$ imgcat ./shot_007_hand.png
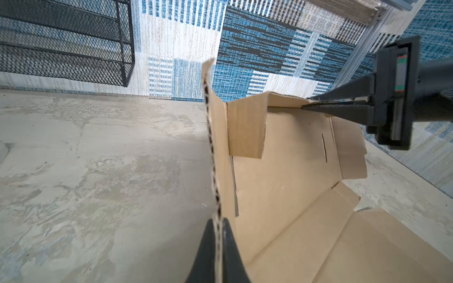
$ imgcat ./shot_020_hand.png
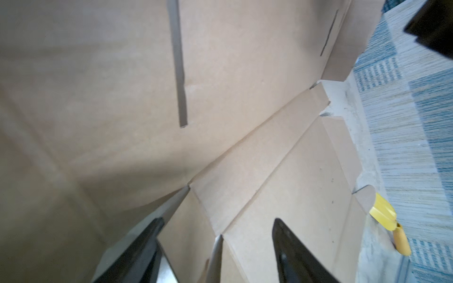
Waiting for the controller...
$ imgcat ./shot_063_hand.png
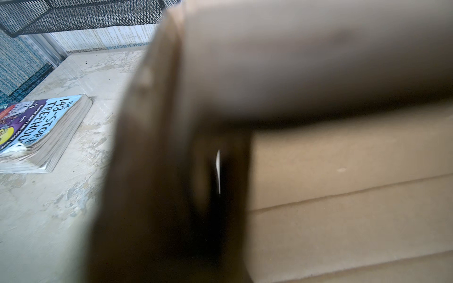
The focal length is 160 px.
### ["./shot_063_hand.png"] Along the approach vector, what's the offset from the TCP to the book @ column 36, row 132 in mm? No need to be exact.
141 mm in the pointing direction.

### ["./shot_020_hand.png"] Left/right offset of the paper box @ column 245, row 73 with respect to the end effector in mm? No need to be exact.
Looks like 24 mm to the right.

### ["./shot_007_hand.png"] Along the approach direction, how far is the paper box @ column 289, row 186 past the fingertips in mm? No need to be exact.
91 mm from the fingertips.

